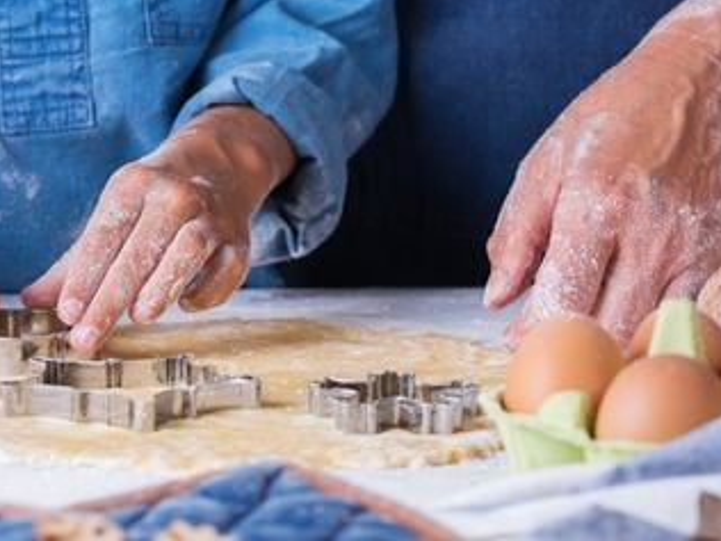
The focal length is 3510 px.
Wider than 0.055 feet? I mean the brown egg @ (562, 364). (yes/no)
=> Yes
Tell me the distance between the brown egg @ (562, 364) and the star-shaped cookie cutter @ (393, 402).
=> 0.9 feet
Out of the rolled-out dough @ (179, 443) and the brown egg @ (562, 364), which one is the farther away?
=> The rolled-out dough
What is the distance between the green egg carton @ (576, 407) and the metal cookie cutter @ (126, 405), measured point to point?
=> 1.1 feet
Please compare the star-shaped cookie cutter @ (393, 402) and the green egg carton @ (576, 407) and say which is nearer to the camera.
=> The green egg carton
